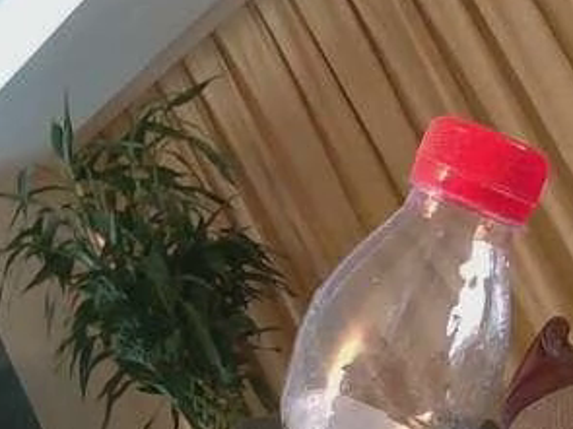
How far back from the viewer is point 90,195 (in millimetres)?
2453

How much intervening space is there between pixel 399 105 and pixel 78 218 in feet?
3.684

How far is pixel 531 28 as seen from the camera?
2297 millimetres

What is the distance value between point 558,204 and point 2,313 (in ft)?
6.607

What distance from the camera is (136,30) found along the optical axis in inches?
100.48

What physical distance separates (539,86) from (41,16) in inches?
58.86

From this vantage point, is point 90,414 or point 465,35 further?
point 90,414

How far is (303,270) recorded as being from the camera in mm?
2848

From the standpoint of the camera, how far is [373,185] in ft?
8.715

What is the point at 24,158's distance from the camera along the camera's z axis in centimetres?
305.4

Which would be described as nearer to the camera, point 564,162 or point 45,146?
point 564,162

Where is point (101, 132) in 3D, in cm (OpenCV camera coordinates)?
(-76.4, -33.6, 324.1)

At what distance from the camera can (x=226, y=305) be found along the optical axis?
2347mm

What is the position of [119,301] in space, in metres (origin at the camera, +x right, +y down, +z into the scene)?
(-0.484, 0.257, 2.234)

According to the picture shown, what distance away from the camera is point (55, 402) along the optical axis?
9.346ft

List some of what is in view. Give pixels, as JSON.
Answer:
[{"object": "bottle", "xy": [426, 315]}]

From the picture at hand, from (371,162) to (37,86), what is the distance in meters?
1.140
